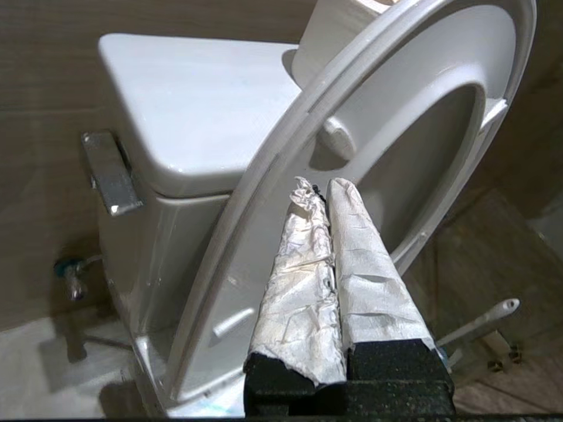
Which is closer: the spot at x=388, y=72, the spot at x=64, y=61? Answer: spot at x=388, y=72
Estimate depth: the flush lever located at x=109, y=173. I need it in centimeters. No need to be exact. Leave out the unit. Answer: 30
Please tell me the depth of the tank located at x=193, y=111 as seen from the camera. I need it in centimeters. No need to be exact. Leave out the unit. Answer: 30
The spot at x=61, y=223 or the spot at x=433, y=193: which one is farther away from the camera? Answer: spot at x=61, y=223
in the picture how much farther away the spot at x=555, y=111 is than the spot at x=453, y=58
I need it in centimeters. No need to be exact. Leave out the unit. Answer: 42
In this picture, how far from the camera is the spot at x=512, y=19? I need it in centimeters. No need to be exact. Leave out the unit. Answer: 29
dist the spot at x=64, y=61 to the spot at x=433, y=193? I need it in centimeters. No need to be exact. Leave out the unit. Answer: 45
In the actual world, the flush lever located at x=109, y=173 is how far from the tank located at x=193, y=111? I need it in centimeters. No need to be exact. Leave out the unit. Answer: 8
